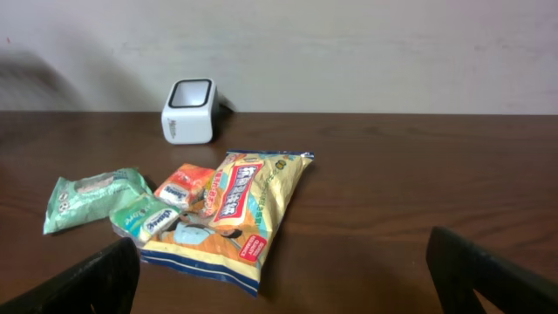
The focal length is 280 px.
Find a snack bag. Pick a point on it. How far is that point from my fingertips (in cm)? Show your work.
Where the fingertips would meet: at (275, 259), depth: about 9.5 cm
Snack bag: at (84, 200), depth: about 33.4 cm
Ahead = object depth - fingertip depth = 33.4 - 9.5 = 23.9 cm
Right of the fingertips: about -22.9 cm
Down from the fingertips: about 1.8 cm
Straight-line distance = sqrt(ahead^2 + right^2 + down^2) = sqrt(23.9^2 + (-22.9)^2 + 1.8^2) = 33.1 cm
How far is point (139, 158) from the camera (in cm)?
48.4
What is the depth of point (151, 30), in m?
0.559
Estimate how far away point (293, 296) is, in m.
0.258
